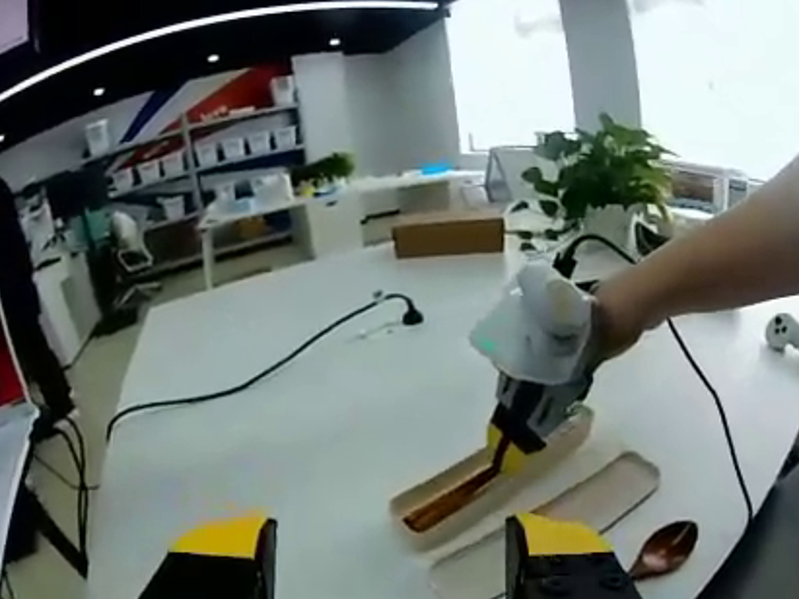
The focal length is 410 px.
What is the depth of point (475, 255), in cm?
106.7
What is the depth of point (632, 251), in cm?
99.8
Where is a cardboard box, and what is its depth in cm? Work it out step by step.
Pixel: (451, 230)
Opposite edges: (393, 237), (501, 229)
Apparent size = √((501 - 393)² + (237 - 229)²) = 108 px
Real size ≈ 29.4 cm
Depth = focal length × real size / apparent size = 410 × 29.4 / 108 = 111.6 cm
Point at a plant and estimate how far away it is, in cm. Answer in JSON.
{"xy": [607, 166], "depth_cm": 92.9}
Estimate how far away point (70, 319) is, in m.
2.956
